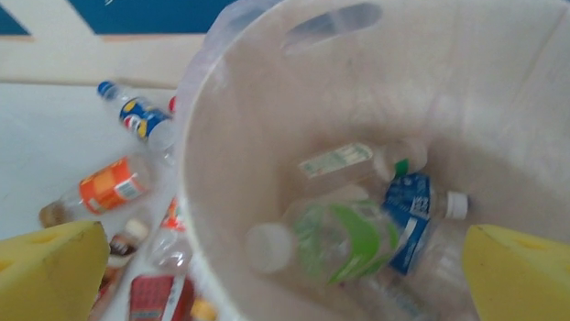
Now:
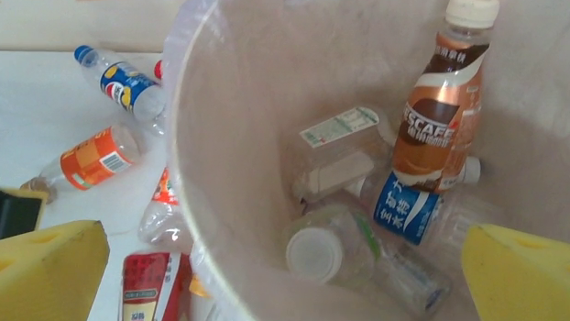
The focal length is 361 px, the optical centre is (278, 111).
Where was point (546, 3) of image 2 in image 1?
[506, 58]
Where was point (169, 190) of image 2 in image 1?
[176, 217]
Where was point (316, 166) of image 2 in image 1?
[311, 197]
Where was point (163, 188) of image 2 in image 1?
[171, 215]
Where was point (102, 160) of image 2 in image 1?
[116, 188]
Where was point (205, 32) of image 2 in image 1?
[211, 79]
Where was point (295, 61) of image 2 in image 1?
[292, 103]
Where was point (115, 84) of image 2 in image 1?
[132, 117]
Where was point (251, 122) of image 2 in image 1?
[250, 155]
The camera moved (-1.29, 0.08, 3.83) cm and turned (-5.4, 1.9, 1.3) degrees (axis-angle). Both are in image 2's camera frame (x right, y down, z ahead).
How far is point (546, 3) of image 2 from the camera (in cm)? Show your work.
In image 1: (506, 58)
Lens distortion: small
Corrected for the turn = (506, 58) rotated by (5.4, -1.9, -1.3) degrees = (492, 19)
Shift in x = 492 - 546 = -54 px
Pixels from centre = 492 - 278 = 214 px
Depth = (focal length * move right - pixels from centre * move ahead) / shift = (361 * (-1.29) - 214 * 3.83) / (-54) = (-465.69 - 819.62) / (-54) = -1285.31 / (-54) = 23.8 cm
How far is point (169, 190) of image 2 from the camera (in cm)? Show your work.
In image 1: (176, 217)
Lens distortion: small
Corrected for the turn = (176, 217) rotated by (5.4, -1.9, -1.3) degrees = (167, 184)
Shift in y = 184 - 190 = -6 px, too small to triangulate
Estimated depth ~ 41.3 cm
